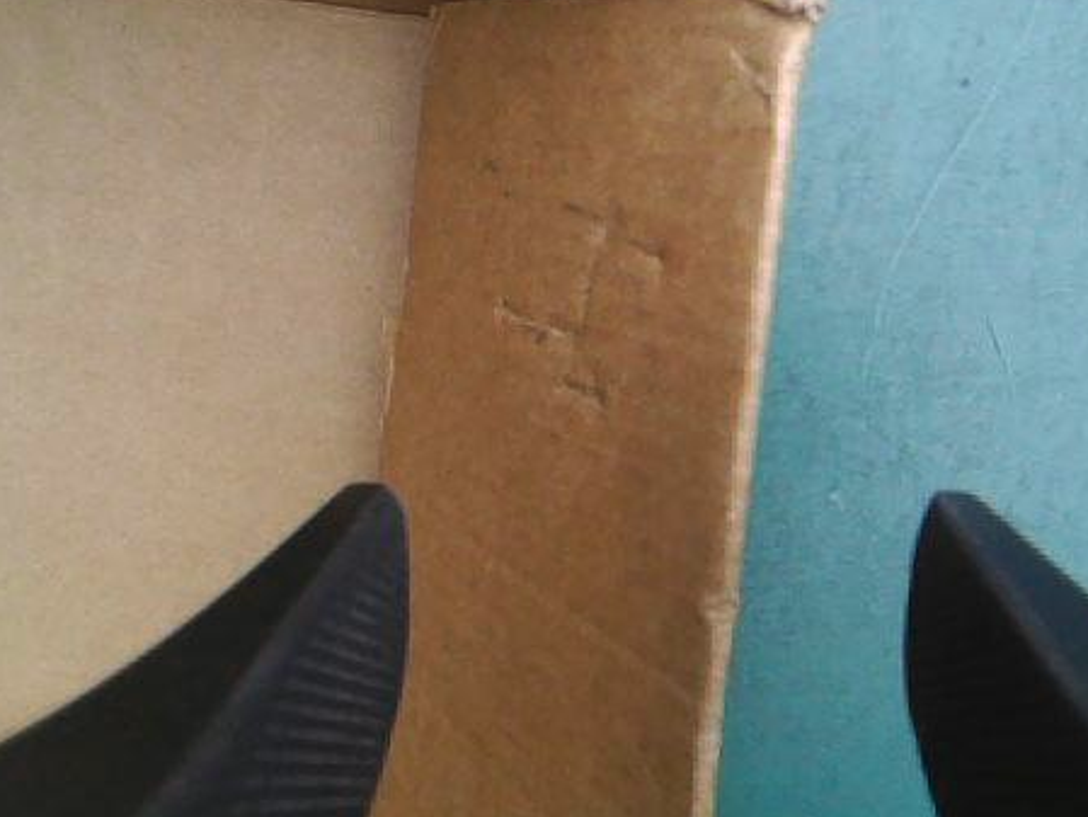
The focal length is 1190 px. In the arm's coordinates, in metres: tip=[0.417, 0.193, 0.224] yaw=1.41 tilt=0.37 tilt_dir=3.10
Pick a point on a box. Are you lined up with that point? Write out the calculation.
Box: at (304, 170)
Where the gripper would land: (664, 516)
Error right in the picture ~ -0.077 m
Error up in the picture ~ 0.050 m
Picture right, in the arm's axes = (cos(yaw), sin(yaw)) = (cos(1.41), sin(1.41)) = (0.160, 0.987)
Picture up, in the arm's axes = (-sin(yaw), cos(yaw)) = (-0.987, 0.160)
Move = error right * picture right + error up * picture up = -0.077 * (0.160, 0.987) + 0.050 * (-0.987, 0.160) = (-0.062, -0.068) m
Goal = tip + move = (0.417, 0.193) + (-0.062, -0.068) = (0.355, 0.125) m
Length of the move = sqrt((-0.062)**2 + (-0.068)**2) = 0.092 m
Lined up (within 0.02 m)? 0.092 >= 0.02, so no
